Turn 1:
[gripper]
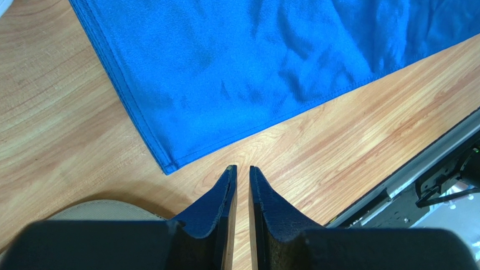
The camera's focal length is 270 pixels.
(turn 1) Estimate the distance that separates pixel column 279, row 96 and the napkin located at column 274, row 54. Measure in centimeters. 3.6 cm.
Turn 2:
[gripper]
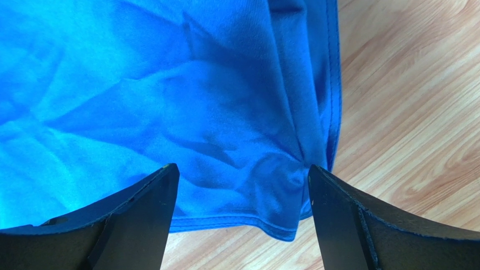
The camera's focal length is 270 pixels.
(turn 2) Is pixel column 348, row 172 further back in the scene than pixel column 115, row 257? Yes.
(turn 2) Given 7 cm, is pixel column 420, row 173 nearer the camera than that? No.
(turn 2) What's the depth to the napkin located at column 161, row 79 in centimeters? 17.4 cm.
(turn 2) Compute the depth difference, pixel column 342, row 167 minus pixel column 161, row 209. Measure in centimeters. 5.5 cm.
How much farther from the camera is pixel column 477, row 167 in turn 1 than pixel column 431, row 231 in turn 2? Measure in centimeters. 31.6 cm.
